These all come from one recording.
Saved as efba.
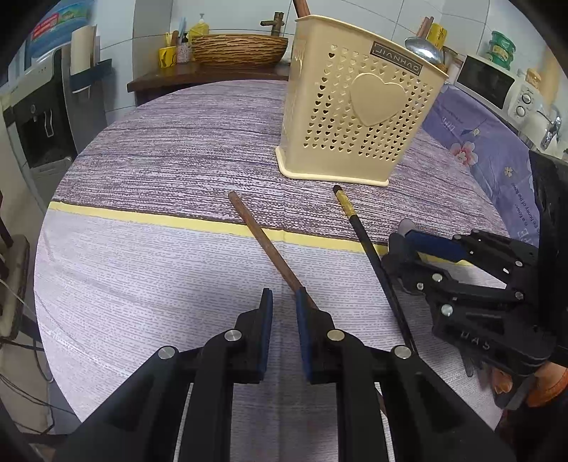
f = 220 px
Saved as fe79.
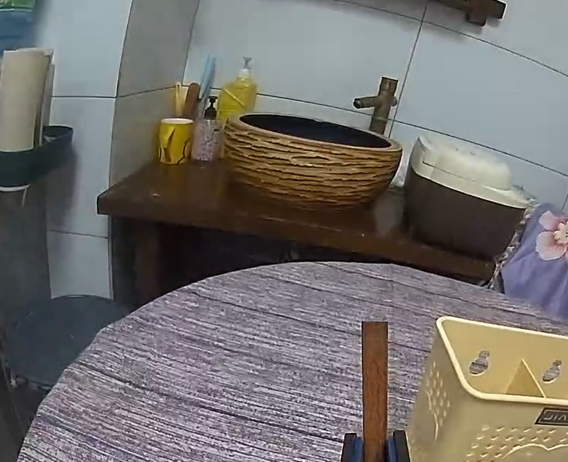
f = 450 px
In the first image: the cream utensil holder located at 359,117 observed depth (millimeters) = 159
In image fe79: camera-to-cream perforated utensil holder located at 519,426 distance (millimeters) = 189
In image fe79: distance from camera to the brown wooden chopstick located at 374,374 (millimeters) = 107
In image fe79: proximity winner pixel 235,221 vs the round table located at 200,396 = round table located at 200,396
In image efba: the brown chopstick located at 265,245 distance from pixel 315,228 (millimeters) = 46
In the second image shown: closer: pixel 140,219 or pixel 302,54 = pixel 140,219
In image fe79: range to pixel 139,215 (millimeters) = 823
